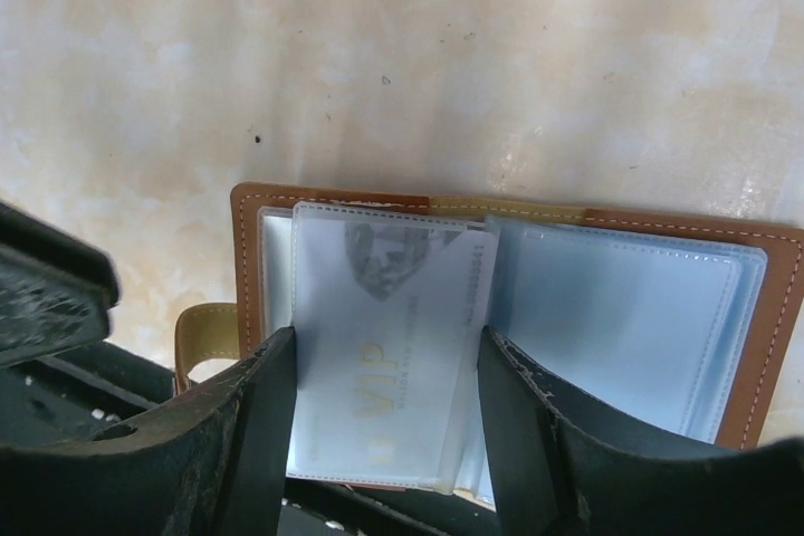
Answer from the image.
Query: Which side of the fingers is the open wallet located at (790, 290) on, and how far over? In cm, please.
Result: 10.7 right
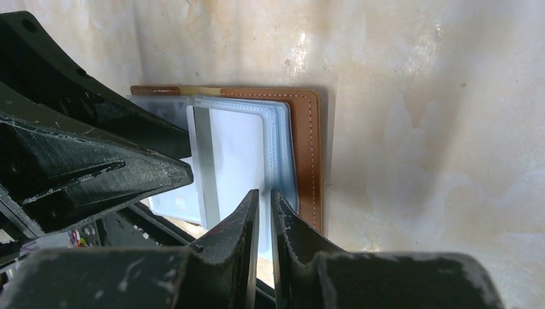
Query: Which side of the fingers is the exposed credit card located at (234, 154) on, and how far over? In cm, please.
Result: 1.7 left
